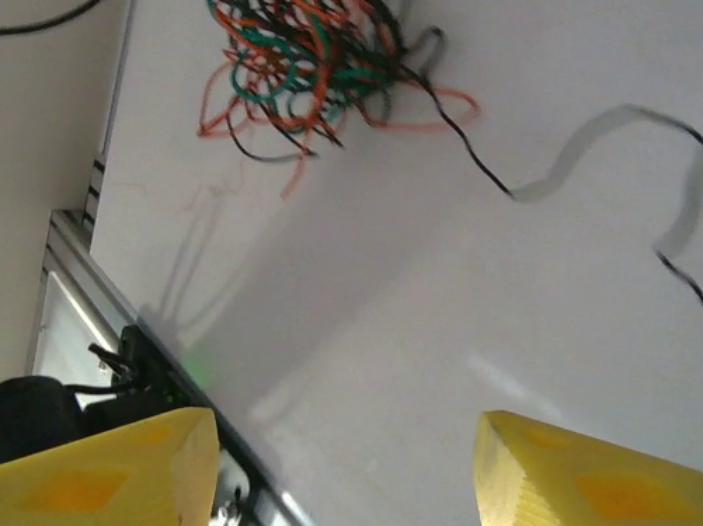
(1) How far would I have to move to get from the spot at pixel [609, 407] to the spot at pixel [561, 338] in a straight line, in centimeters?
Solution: Approx. 3 centimeters.
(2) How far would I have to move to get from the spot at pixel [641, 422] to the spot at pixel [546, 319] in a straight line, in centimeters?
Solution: Approx. 5 centimeters.
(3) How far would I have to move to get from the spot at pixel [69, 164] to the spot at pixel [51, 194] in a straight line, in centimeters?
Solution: Approx. 4 centimeters.
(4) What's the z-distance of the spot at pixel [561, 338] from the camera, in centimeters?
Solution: Approx. 23 centimeters.
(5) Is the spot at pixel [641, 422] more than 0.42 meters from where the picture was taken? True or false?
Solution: False.
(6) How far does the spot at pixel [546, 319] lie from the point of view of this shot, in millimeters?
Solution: Approx. 234 millimeters.
